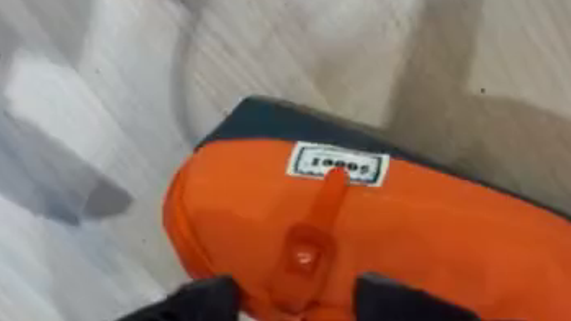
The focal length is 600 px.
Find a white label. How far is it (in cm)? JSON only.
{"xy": [314, 159], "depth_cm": 23.4}
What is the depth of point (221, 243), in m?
0.23
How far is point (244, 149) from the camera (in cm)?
23.9
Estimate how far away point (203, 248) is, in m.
0.23
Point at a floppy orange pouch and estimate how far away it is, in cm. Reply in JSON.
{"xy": [305, 207], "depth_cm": 22.7}
